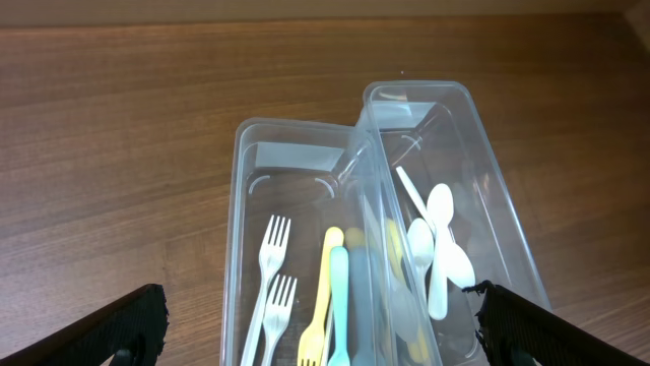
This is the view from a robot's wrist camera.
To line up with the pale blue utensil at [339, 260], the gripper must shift right.
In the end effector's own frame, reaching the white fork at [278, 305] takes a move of 4.8 cm to the left, 18.8 cm down and 17.7 cm forward.
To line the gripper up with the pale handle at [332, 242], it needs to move 0.7 cm to the right.
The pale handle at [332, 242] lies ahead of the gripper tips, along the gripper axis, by 23.1 cm.
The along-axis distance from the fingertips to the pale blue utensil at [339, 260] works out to 21.2 cm.
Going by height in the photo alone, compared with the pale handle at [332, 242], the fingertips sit lower.
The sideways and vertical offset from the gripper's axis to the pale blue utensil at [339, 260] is 1.5 cm to the right and 15.8 cm down.
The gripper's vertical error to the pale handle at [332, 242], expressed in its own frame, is 14.8 cm down.
